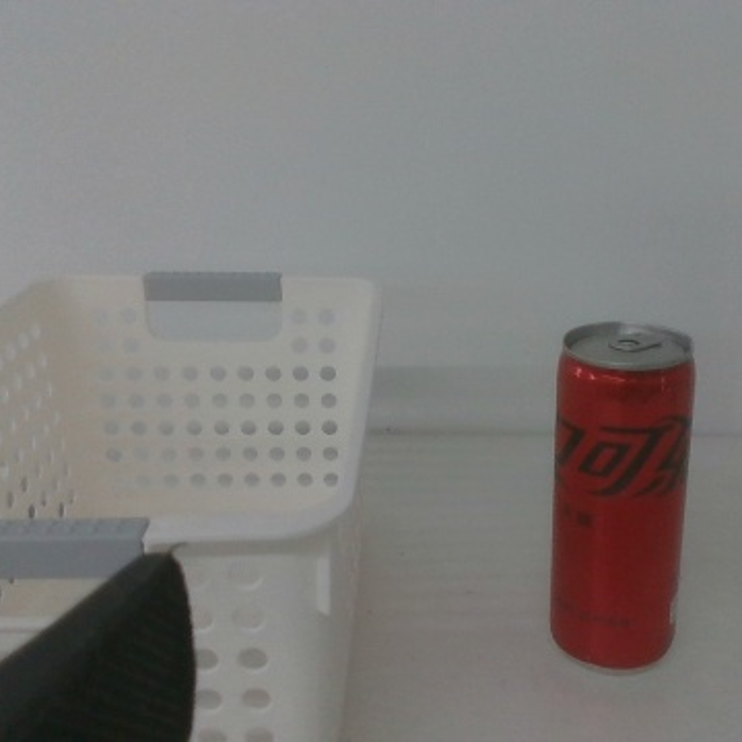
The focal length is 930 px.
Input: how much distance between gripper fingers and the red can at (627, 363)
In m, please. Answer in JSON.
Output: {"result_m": 0.245}
